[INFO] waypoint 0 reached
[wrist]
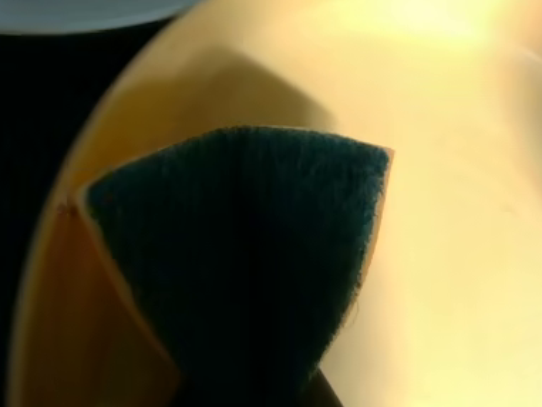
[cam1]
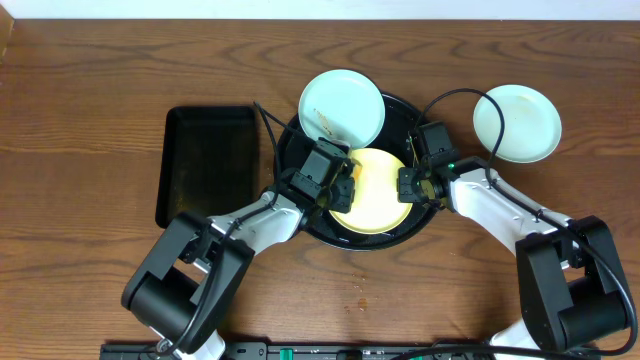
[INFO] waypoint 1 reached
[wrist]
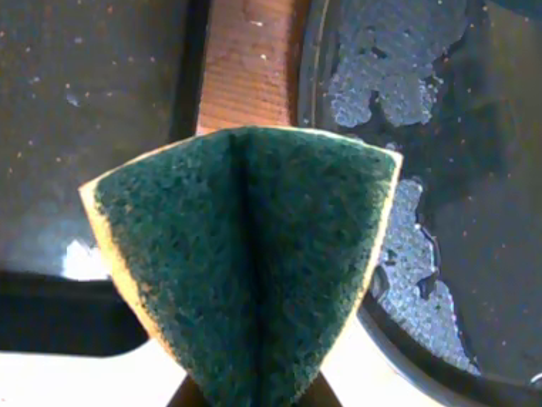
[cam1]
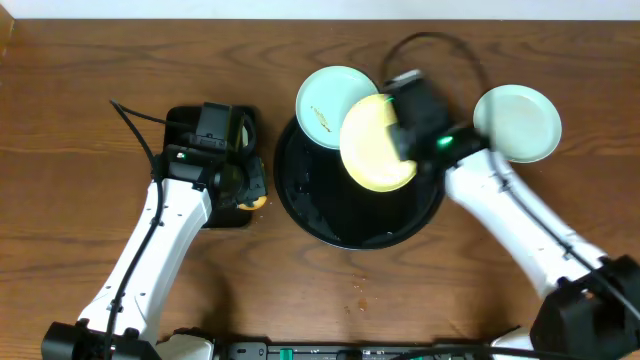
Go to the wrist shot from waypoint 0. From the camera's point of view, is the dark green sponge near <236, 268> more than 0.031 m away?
Yes.

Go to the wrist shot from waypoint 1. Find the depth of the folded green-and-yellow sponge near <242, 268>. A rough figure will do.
Roughly 0.07 m.

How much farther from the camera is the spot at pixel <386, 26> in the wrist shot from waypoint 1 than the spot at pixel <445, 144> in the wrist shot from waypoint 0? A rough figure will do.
0.09 m.

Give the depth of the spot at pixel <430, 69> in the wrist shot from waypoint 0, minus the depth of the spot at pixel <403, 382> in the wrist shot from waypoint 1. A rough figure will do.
-0.13 m.

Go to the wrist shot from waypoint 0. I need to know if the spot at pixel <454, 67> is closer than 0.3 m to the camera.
Yes.

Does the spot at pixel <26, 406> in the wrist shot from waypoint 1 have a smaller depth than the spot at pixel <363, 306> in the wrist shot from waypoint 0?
No.

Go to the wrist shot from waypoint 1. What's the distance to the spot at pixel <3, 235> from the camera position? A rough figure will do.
Roughly 0.20 m.

